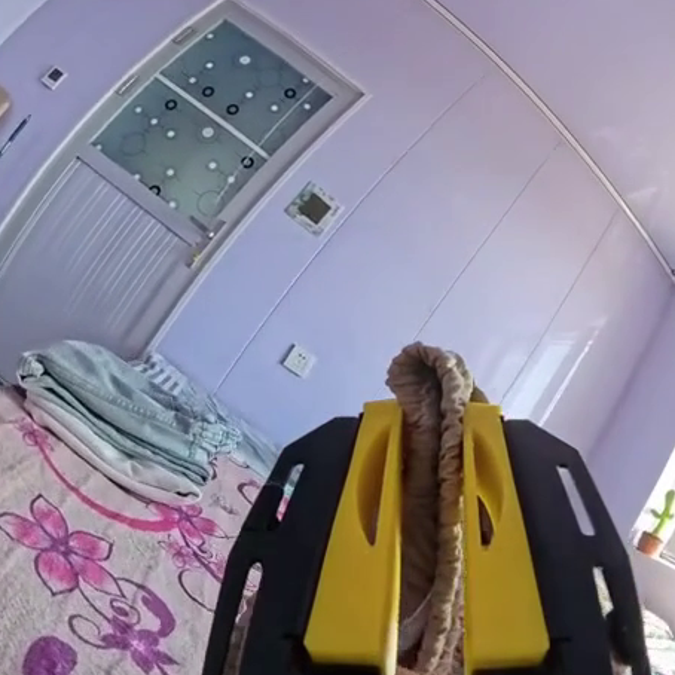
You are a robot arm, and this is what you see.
(1) What's the range from the camera to the spot at (x=271, y=112) (m)? Digits only.
Solution: 2.27
(2) please estimate depth for the spot at (x=385, y=189)
I need it in m. Digits only.
Solution: 2.36
(3) What's the depth of the spot at (x=660, y=574) in this frame (m)? Digits only.
Solution: 1.67
(4) Please give distance of the spot at (x=238, y=342) from the spot at (x=271, y=112). I need it in m. Digits only.
Solution: 1.31
(5) Give the depth of the spot at (x=504, y=49) relative to the camera. I need it in m. Digits only.
Solution: 2.31
(6) How far is the spot at (x=238, y=342) from me, looking through this camera (m)? Digits only.
Solution: 2.25
(7) Camera-to-spot at (x=449, y=39) range (m)? Digits only.
Solution: 2.40
(8) I need to know: is the spot at (x=379, y=241) over 1 metre from the camera?
Solution: Yes
